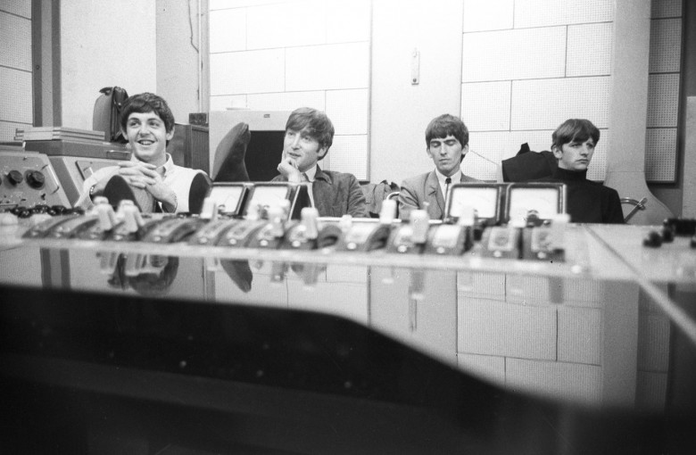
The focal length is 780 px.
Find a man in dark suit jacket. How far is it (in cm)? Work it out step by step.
Pixel: (307, 169)
Edges: (290, 114), (345, 214)
Size in the image = √((345 - 290)² + (214 - 114)²) = 114 px
Actual size ≈ 48.2 cm
Depth = focal length · actual size / size in the image = 780 · 48.2 / 114 = 329.8 cm
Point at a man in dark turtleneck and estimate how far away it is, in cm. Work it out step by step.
Pixel: (575, 174)
Edges: (565, 121), (599, 222)
Size in the image = √((599 - 565)² + (222 - 121)²) = 107 px
Actual size ≈ 47.4 cm
Depth = focal length · actual size / size in the image = 780 · 47.4 / 107 = 345.5 cm
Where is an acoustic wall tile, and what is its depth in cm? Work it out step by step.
Pixel: (514, 54)
Edges: (462, 59), (565, 49)
Size in the image = √((565 - 462)² + (59 - 49)²) = 103 px
Actual size ≈ 56.7 cm
Depth = focal length · actual size / size in the image = 780 · 56.7 / 103 = 429.4 cm
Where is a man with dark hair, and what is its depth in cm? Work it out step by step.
Pixel: (146, 158)
Edges: (145, 93), (148, 210)
Size in the image = √((148 - 145)² + (210 - 93)²) = 117 px
Actual size ≈ 44.7 cm
Depth = focal length · actual size / size in the image = 780 · 44.7 / 117 = 298.0 cm
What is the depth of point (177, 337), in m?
1.678
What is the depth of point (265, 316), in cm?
169.3
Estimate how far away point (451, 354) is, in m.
1.598
